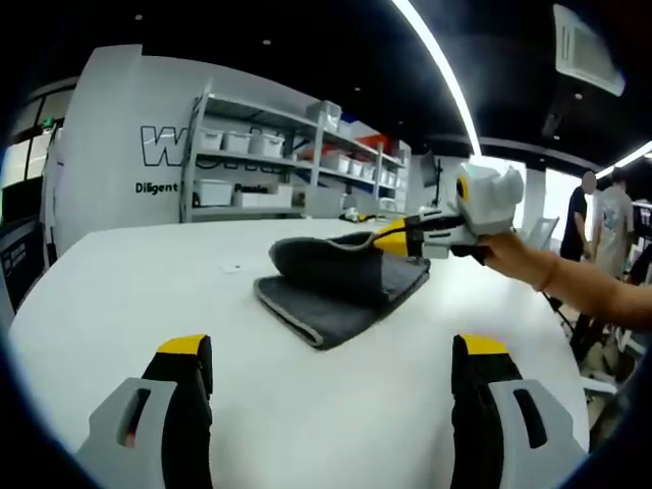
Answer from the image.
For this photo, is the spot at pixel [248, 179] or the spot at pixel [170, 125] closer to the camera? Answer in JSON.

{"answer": "spot at pixel [170, 125]"}

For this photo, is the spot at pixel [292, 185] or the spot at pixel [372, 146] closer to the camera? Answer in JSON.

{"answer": "spot at pixel [292, 185]"}

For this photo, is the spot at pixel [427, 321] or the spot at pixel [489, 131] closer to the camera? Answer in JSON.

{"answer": "spot at pixel [427, 321]"}

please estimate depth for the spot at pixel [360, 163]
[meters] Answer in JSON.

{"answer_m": 3.35}

